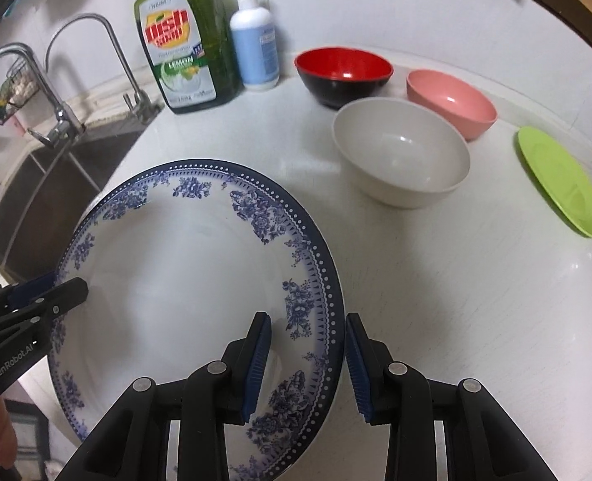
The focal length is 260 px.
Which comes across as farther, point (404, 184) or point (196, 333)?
point (404, 184)

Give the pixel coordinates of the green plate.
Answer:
[560, 180]

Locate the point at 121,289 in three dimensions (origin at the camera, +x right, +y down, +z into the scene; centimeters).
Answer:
(-12.1, 3.2, 14.5)

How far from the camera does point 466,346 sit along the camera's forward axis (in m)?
0.153

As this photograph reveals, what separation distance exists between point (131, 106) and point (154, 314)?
36.8 centimetres

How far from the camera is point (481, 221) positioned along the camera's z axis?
8.11 inches

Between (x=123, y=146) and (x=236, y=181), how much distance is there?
405mm

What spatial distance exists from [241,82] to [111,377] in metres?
0.396

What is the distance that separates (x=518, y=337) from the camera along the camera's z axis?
0.147m

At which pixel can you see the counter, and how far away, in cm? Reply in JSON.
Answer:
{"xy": [448, 280], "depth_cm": 18.1}

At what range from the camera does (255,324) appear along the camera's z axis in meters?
0.102

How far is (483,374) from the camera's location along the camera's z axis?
0.140 m

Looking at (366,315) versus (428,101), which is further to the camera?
(428,101)

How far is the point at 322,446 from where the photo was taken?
131mm

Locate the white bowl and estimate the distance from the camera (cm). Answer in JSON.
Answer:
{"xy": [402, 164], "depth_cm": 24.4}

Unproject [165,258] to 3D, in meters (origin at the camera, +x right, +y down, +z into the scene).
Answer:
(-0.086, 0.011, 0.153)

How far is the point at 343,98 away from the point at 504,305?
270mm

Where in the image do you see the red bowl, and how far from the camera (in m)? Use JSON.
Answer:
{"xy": [344, 68], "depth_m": 0.292}

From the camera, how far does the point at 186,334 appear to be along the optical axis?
0.428 feet

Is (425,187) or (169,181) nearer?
(169,181)

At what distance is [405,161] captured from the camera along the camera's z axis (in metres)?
0.246
